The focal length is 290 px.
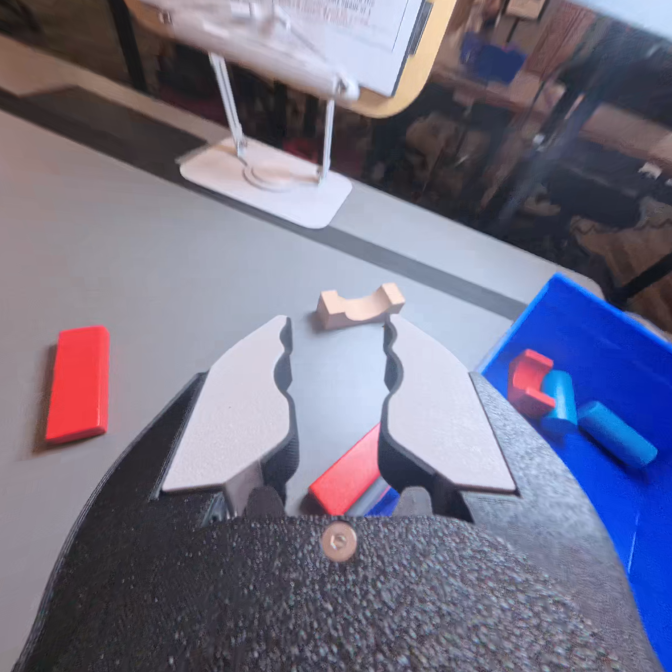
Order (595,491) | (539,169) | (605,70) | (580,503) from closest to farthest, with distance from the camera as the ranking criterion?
(580,503)
(595,491)
(605,70)
(539,169)

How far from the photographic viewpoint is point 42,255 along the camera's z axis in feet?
0.960

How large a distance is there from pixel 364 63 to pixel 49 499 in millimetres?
443

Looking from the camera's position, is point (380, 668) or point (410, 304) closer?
point (380, 668)

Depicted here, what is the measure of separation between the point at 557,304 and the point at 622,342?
0.206ft

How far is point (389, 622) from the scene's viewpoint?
4.1cm

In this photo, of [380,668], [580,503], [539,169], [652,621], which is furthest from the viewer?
[539,169]

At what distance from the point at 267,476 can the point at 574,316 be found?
342 mm

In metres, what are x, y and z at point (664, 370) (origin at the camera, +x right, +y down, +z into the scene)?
(0.298, 0.031, 0.260)

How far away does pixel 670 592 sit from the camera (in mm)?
210

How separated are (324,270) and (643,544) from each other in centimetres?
39.7

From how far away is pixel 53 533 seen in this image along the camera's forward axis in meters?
0.181

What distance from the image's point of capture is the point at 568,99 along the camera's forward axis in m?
0.502

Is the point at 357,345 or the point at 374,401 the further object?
the point at 357,345

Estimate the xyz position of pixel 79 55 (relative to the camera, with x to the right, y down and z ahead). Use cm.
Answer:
(-194.7, -213.3, 226.1)

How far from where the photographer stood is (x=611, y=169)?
144.7 centimetres

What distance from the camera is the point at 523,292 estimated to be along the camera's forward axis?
1.406 feet

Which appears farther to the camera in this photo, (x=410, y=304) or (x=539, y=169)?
(x=539, y=169)

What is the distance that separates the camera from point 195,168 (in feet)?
1.397

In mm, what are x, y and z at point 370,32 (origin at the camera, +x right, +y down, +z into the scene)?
(34, -290, 280)

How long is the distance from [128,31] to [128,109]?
2125 mm

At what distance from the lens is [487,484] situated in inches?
2.42

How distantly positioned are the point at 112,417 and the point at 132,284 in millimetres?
138
